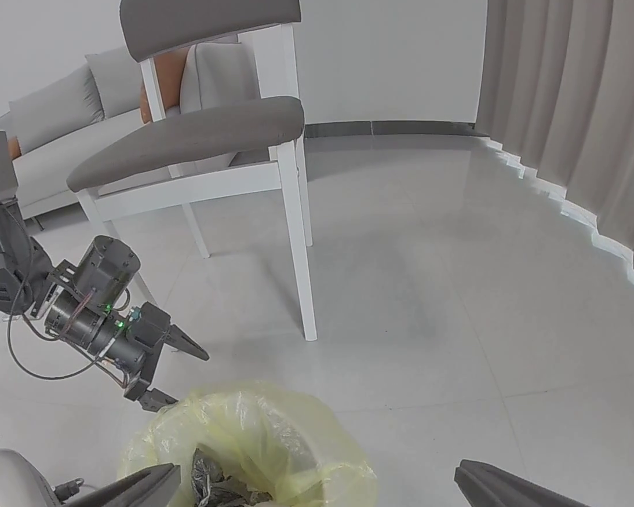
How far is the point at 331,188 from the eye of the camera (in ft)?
4.247

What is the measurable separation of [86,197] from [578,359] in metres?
1.024

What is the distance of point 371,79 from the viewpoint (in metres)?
1.729

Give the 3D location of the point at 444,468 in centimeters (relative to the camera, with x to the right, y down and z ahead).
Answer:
(21.8, 34.4, 39.1)

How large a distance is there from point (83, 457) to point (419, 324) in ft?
2.605

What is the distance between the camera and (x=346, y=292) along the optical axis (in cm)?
75.8

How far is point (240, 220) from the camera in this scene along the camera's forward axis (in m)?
1.135

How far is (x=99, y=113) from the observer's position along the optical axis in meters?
1.577

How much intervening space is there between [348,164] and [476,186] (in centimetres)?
61.5

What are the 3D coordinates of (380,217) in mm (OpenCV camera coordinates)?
(221, -129, 1058)

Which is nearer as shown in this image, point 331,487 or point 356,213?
point 331,487

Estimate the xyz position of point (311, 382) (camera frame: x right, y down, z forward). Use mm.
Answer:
(-11, 251, 554)

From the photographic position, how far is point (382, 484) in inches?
15.04

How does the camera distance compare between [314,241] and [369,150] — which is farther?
[369,150]

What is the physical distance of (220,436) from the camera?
0.968 ft

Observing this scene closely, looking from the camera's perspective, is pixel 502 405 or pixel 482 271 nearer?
pixel 502 405

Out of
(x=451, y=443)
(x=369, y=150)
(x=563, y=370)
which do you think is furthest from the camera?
(x=369, y=150)

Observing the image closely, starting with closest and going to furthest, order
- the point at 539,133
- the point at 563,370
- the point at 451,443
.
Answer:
the point at 451,443
the point at 563,370
the point at 539,133

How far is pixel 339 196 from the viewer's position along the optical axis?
4.013 feet

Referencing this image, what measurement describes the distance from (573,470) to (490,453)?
0.565ft

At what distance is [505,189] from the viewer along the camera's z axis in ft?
4.047

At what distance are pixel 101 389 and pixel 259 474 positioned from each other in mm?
499

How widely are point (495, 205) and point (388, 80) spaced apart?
1.084m
